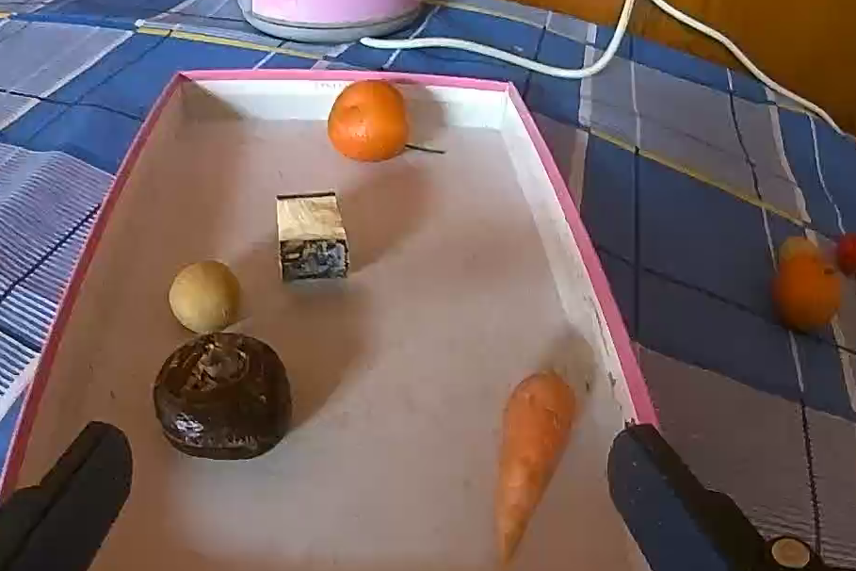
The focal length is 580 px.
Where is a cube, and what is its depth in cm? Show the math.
Position in the image: (312, 235)
Edge pixels: (308, 195), (315, 279)
Size in the image = √((315 − 308)² + (279 − 195)²) = 84 px
Actual size ≈ 3.1 cm
Depth = focal length × actual size / size in the image = 580 × 3.1 / 84 = 21.4 cm
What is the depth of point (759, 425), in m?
0.188
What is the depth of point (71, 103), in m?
0.325
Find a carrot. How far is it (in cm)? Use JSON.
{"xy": [531, 451], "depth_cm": 15.8}
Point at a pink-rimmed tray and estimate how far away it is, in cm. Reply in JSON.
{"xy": [572, 239], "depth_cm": 21.5}
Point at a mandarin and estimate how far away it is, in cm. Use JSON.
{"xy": [365, 121], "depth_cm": 26.2}
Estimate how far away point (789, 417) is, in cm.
19.1
